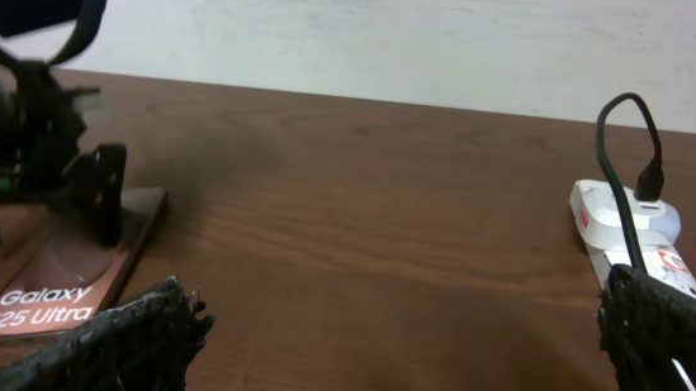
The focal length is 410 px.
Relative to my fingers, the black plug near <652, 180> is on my right.
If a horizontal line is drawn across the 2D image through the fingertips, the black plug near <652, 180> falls above it.
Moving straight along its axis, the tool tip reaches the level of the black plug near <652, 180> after 0.221 meters.
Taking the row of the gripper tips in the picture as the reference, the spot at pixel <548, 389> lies below it.
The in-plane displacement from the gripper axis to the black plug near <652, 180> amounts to 0.212 meters right and 0.079 meters down.
